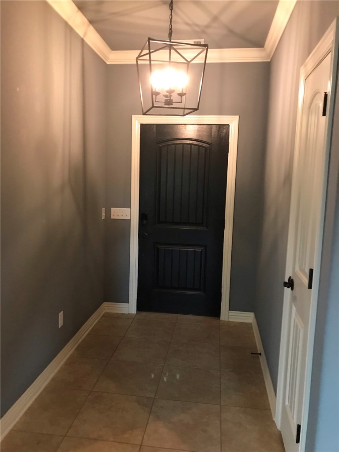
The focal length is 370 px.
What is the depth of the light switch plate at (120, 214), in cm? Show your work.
Edge pixels: (110, 213), (130, 214)
Actual size ≈ 21.4 cm
Apparent size = √((130 - 110)² + (214 - 213)²) = 20 px
Depth = focal length · actual size / apparent size = 370 · 21.4 / 20 = 395.9 cm
